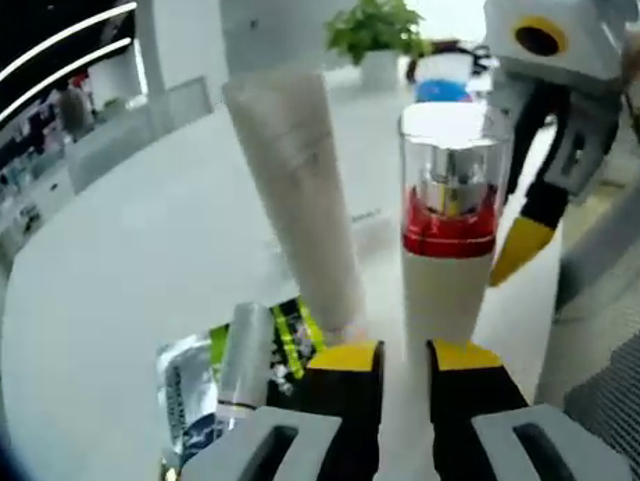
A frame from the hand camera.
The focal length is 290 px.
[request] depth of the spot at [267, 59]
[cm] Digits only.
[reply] 259.3
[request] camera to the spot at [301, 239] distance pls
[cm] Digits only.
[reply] 13.8
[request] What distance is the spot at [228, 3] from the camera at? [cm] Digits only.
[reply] 236.3
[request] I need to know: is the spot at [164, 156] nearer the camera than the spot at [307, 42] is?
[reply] Yep
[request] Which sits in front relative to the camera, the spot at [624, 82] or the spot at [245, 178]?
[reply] spot at [624, 82]
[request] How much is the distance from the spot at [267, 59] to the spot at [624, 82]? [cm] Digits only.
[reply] 315.6
